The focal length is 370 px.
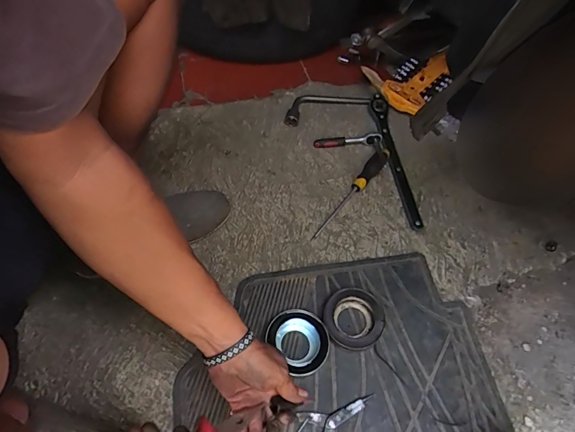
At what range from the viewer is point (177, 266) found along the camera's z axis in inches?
14.30

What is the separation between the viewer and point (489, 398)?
0.54 m

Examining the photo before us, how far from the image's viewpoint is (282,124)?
2.731 ft

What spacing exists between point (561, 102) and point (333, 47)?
0.52m

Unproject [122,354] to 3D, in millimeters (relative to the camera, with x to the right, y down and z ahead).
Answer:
(-240, 201, 533)

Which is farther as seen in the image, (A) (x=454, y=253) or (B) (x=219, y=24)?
(B) (x=219, y=24)

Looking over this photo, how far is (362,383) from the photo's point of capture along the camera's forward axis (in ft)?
1.81

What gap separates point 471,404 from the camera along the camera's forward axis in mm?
535

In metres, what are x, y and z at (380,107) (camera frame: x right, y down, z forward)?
(0.211, -0.246, 0.828)

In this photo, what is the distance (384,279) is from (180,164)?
45.8 centimetres

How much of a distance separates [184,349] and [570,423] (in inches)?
22.49

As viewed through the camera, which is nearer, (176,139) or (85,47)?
(85,47)

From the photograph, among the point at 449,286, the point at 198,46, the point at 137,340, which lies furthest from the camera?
the point at 198,46

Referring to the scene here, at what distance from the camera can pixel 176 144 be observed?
0.78 meters

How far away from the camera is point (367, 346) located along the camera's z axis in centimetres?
55.4

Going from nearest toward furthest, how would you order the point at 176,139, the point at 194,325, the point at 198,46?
the point at 194,325, the point at 176,139, the point at 198,46

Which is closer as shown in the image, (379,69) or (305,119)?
(305,119)

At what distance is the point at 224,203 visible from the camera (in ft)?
2.18

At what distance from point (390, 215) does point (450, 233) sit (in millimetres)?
113

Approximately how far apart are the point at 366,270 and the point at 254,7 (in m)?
0.59

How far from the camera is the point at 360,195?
730 millimetres

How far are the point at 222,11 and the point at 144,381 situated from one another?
74.3 cm

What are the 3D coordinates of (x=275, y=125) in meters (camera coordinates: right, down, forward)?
(-0.028, -0.205, 0.831)
